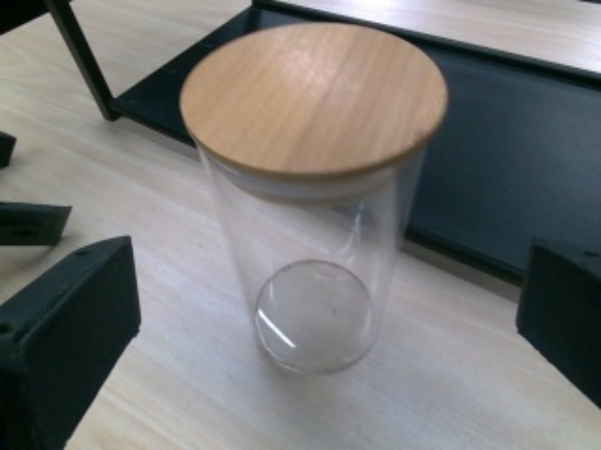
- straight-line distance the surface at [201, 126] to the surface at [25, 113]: 30.8 centimetres
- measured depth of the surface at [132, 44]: 38.7 centimetres
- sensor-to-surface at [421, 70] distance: 10.7 centimetres
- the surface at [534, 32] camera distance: 37.6 centimetres
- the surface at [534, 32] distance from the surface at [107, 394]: 43.8 centimetres
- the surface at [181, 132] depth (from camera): 28.0 centimetres
